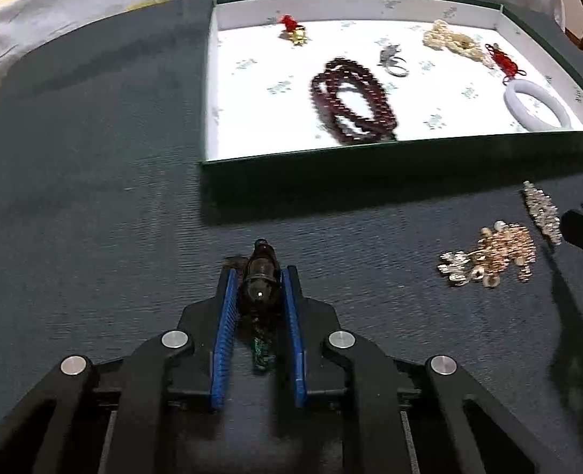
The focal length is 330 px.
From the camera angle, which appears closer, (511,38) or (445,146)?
(445,146)

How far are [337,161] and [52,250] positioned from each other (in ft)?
0.516

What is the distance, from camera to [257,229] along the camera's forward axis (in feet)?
0.515

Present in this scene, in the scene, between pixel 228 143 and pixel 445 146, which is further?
pixel 228 143

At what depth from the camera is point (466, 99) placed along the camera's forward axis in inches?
8.16

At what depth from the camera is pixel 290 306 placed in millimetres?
96

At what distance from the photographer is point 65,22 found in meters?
0.337

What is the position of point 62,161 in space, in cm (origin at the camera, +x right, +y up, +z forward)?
(-15.4, 4.7, 18.0)

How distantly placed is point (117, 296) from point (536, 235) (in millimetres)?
225

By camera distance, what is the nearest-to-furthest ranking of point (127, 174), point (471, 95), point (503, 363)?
1. point (503, 363)
2. point (127, 174)
3. point (471, 95)

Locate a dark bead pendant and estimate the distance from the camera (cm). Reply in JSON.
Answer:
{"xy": [257, 283], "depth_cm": 11.8}

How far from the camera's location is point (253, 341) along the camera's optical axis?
128mm

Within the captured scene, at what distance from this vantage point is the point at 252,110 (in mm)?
197

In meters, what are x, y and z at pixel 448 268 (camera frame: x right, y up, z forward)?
(0.075, -0.016, 0.144)

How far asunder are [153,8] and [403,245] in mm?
427

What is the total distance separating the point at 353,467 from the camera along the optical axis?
47mm

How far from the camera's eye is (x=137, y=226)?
157mm

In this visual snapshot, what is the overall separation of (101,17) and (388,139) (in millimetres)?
457
